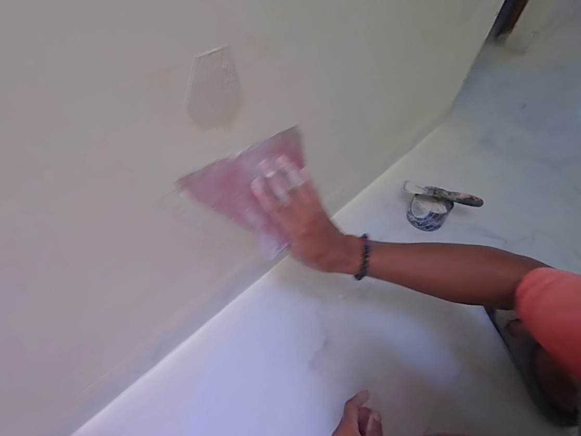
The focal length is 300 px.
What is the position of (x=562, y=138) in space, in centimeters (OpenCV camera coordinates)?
(94.8, -27.8, 103.7)

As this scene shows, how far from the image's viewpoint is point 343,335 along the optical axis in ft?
2.161

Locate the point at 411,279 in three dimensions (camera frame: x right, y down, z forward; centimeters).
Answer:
(15.9, 8.1, 39.2)

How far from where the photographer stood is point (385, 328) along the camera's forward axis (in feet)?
2.182

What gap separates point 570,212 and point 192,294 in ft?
3.357

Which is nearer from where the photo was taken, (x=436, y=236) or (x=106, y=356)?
(x=106, y=356)

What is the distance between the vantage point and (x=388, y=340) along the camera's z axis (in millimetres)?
655

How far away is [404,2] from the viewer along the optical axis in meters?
0.618

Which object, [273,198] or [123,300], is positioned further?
[123,300]

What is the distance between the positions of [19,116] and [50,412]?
0.478 m

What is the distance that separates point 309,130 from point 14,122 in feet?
2.019

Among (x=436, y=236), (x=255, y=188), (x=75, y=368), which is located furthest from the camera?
(x=436, y=236)

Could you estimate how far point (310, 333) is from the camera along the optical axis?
0.653 m

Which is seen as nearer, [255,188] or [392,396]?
[255,188]

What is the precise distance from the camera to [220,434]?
0.546 metres

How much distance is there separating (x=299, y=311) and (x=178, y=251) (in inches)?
11.65

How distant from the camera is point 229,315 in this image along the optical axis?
0.632 meters

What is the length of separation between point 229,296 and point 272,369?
0.172m

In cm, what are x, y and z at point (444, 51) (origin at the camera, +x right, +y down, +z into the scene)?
(45.5, -49.1, 88.1)

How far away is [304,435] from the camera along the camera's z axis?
1.778ft

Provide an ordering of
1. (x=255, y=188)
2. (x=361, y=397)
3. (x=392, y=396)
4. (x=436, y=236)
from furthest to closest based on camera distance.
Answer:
(x=436, y=236)
(x=392, y=396)
(x=361, y=397)
(x=255, y=188)

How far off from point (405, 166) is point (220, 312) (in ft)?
2.823

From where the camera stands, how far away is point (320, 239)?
37.4 centimetres
